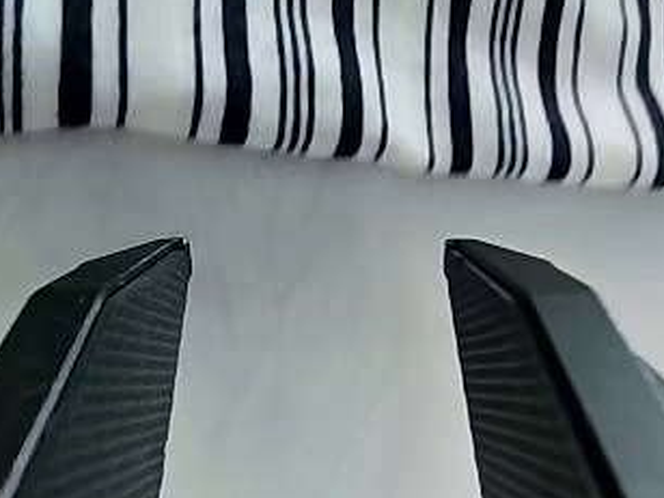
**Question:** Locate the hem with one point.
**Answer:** [363, 149]

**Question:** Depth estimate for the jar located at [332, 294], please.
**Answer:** The camera can't see the jar from here.

